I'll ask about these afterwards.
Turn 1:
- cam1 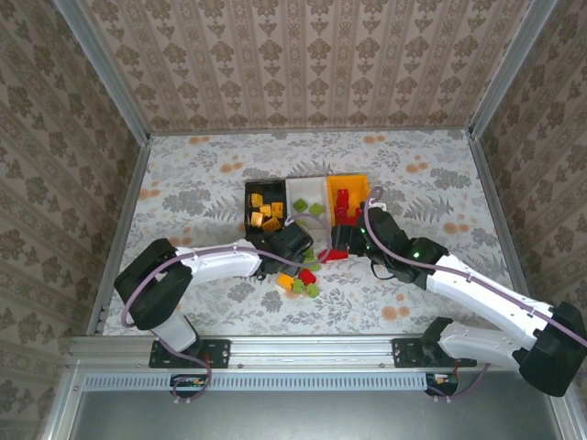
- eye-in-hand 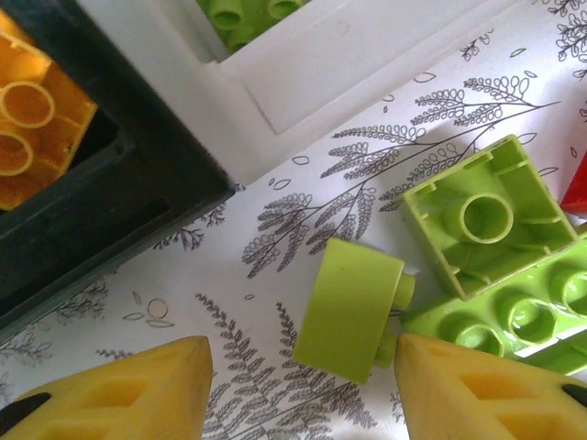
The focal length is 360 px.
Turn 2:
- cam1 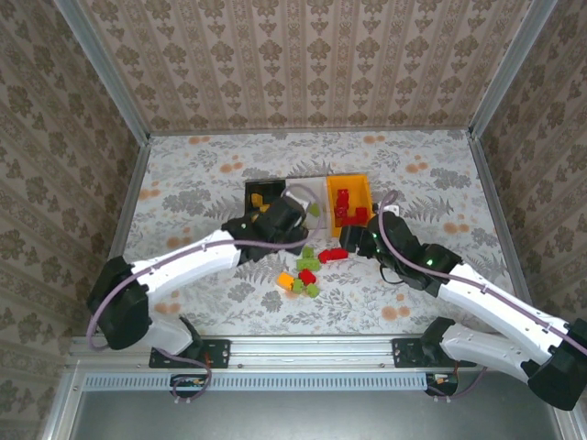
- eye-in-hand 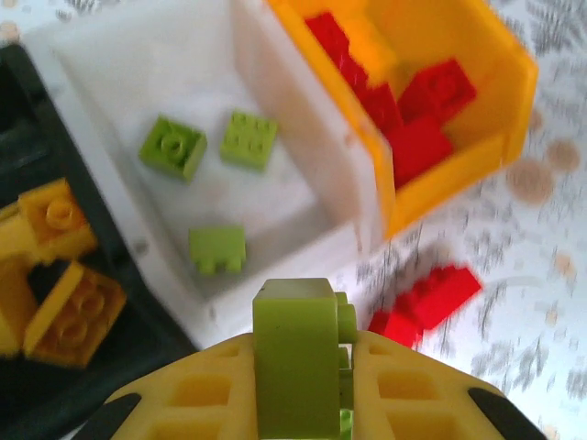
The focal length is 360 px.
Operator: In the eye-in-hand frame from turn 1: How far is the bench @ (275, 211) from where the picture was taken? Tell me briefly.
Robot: Maybe 120 millimetres.
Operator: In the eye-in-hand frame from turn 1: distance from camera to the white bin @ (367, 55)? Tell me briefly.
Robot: 82 millimetres, roughly.
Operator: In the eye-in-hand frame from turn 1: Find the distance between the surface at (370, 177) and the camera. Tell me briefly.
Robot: About 117 millimetres.
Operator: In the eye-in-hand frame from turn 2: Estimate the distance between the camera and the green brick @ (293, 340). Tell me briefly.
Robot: 78 millimetres.
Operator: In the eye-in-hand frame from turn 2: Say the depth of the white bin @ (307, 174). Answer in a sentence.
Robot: That's 250 millimetres.
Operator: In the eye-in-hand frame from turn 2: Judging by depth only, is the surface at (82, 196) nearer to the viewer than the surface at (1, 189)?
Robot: Yes
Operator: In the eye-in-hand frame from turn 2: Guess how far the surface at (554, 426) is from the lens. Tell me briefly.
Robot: 234 millimetres or so.
